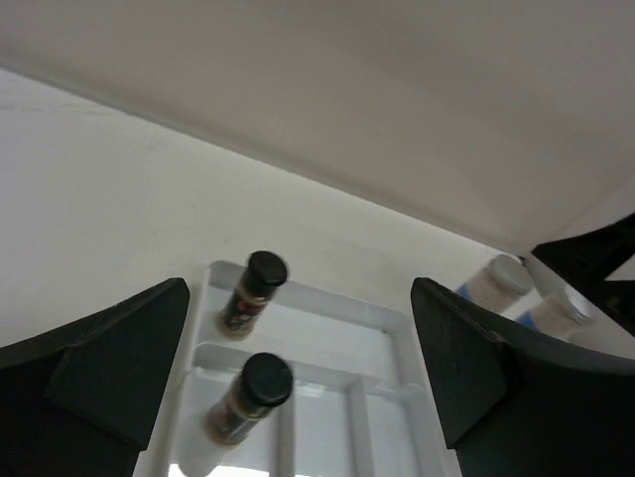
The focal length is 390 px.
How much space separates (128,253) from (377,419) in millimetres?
328

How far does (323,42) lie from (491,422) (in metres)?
0.58

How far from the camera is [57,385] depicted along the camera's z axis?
0.247 ft

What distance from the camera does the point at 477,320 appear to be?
0.319 ft

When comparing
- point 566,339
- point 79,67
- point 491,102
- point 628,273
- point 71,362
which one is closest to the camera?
point 71,362

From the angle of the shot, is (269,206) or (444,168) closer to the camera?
(269,206)

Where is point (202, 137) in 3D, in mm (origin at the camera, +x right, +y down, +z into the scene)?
(-177, -175, 637)

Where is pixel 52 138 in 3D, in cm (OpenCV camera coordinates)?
(-32.9, -13.4, 48.7)

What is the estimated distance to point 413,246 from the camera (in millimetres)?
707

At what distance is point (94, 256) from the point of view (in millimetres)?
402

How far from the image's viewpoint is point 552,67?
1.952ft

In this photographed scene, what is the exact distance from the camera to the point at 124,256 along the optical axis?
41.9cm

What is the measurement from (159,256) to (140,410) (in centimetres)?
35.3

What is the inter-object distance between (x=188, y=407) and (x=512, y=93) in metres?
0.65

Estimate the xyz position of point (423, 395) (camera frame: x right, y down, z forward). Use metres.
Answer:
(0.126, 0.168, 0.430)

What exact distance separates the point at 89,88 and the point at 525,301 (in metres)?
0.87

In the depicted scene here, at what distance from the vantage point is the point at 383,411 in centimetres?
43.2

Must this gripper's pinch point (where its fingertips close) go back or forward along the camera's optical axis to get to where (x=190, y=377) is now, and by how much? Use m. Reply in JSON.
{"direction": "forward", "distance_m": 0.210}

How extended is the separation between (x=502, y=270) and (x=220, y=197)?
38.8 cm

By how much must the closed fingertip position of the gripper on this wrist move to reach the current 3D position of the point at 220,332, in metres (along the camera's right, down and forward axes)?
(-0.089, 0.076, 0.257)

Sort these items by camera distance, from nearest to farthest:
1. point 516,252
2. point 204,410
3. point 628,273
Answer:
point 204,410, point 628,273, point 516,252

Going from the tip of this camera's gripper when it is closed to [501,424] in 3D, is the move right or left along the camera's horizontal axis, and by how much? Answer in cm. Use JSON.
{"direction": "right", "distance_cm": 4.5}

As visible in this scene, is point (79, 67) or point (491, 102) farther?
point (491, 102)

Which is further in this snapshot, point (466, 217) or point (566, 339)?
point (466, 217)

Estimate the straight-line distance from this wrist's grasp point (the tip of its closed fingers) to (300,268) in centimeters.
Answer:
38.2

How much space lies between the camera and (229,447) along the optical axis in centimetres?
33.4

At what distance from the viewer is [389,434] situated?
0.42 metres
